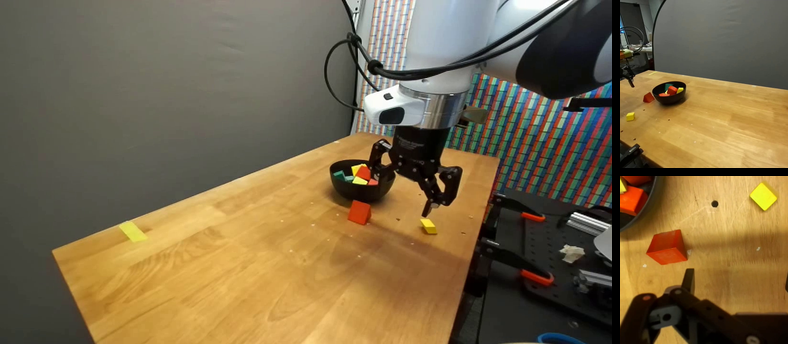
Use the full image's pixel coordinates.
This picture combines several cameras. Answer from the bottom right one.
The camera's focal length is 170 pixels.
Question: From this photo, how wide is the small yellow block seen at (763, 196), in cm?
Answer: 2.9 centimetres.

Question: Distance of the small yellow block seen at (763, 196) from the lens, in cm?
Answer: 20.7 centimetres.

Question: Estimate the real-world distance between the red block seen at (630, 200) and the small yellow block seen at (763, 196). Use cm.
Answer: 16.5 centimetres.

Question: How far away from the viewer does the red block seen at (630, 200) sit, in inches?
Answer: 8.5 inches.

